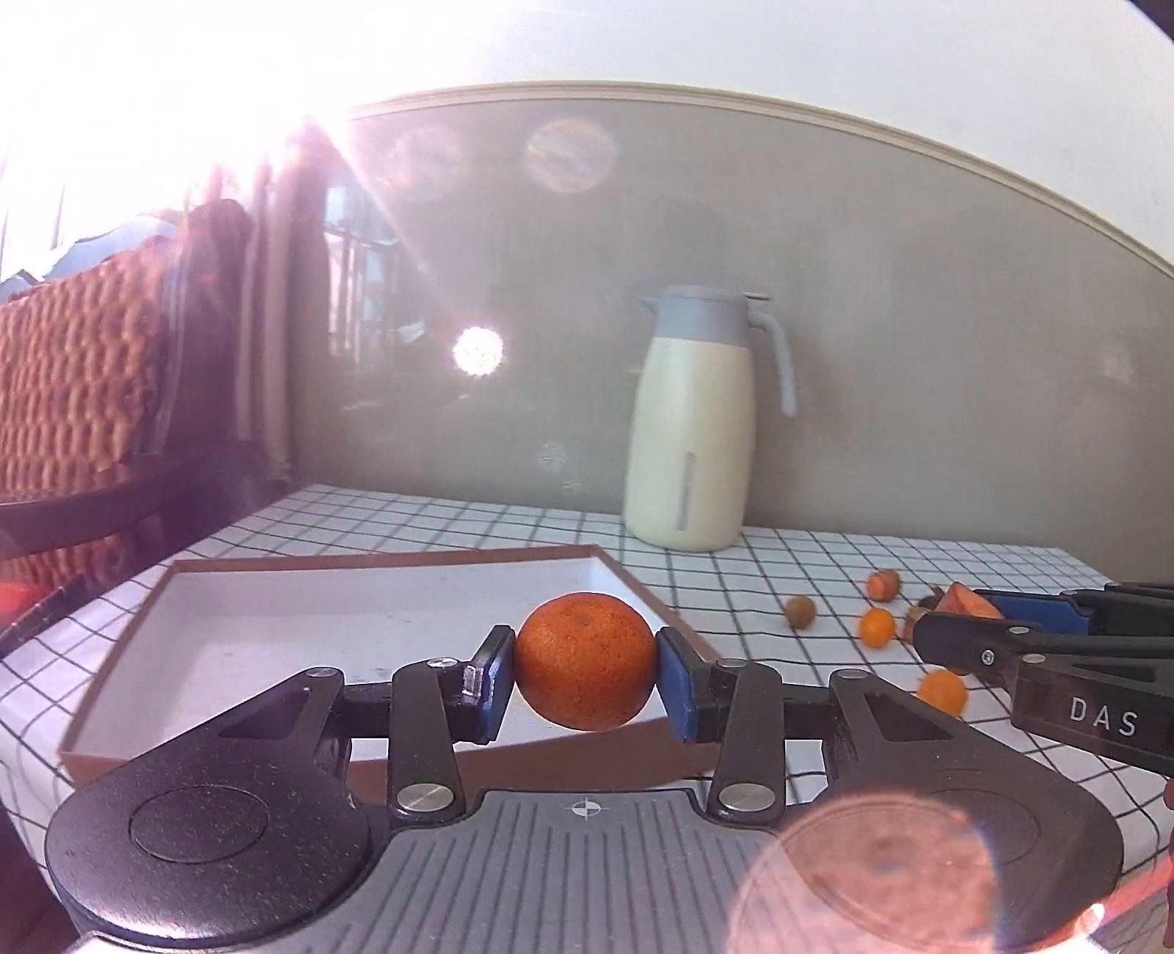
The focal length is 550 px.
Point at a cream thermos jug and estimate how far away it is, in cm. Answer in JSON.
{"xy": [690, 452], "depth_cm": 53.6}
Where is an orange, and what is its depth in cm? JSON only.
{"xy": [585, 654], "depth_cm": 12.6}
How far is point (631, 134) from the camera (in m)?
0.582
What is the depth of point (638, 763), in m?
0.233
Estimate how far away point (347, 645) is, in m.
0.333
